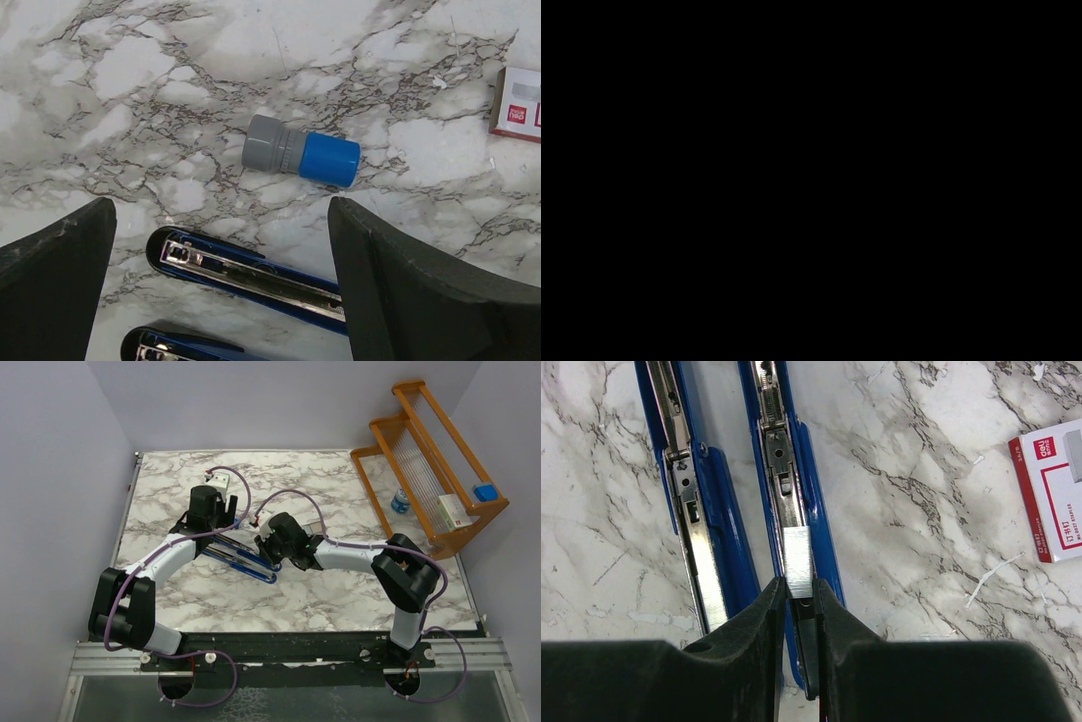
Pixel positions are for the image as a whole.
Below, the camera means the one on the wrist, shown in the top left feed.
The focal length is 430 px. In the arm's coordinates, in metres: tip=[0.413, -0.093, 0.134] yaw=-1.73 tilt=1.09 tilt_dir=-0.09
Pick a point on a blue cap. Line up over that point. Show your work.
Blue cap: at (330, 160)
Spot straight below the gripper: (255, 224)
Offset right in the picture ≈ 0.045 m
Offset up in the picture ≈ 0.034 m
Picture right, in the arm's axes = (cos(yaw), sin(yaw)) = (cos(-1.73), sin(-1.73)) = (-0.159, -0.987)
Picture up, in the arm's axes = (-sin(yaw), cos(yaw)) = (0.987, -0.159)
Move = offset right × picture right + offset up × picture up = 0.045 × (-0.159, -0.987) + 0.034 × (0.987, -0.159) = (0.026, -0.050) m
New position = tip + move = (0.413, -0.093) + (0.026, -0.050) = (0.439, -0.143) m
Length of the move = √(0.026² + (-0.050)²) = 0.056 m
Lined up to begin with (within 0.02 m)? 0.056 ≥ 0.02, so no
